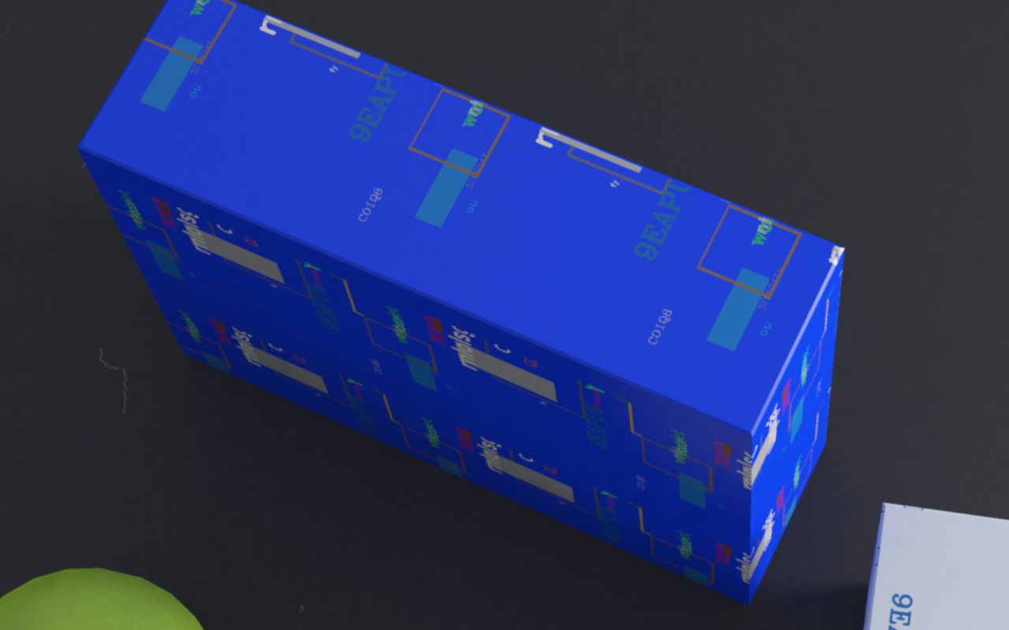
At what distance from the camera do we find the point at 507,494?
31.99 inches

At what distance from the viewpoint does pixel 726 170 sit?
0.855 meters

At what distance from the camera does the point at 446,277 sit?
0.681 m

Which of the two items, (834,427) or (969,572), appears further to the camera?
(834,427)

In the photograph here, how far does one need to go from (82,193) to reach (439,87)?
0.694 ft

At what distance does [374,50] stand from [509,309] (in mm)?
232

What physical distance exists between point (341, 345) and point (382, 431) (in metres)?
0.069

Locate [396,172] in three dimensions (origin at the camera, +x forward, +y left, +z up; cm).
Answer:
(69.4, 2.9, 3.9)

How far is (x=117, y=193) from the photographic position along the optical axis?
72.6 centimetres

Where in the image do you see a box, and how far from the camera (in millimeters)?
[474, 287], 679 millimeters

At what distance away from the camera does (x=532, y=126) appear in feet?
2.285

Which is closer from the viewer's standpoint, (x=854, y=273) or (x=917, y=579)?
(x=917, y=579)

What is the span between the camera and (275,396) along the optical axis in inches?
32.93

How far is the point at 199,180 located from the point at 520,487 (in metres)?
0.161

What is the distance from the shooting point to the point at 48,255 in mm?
863

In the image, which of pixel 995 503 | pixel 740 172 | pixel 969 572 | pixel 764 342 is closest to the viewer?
pixel 764 342

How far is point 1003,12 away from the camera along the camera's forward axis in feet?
2.855

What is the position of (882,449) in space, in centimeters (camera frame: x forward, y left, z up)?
(81.2, -12.0, -4.3)
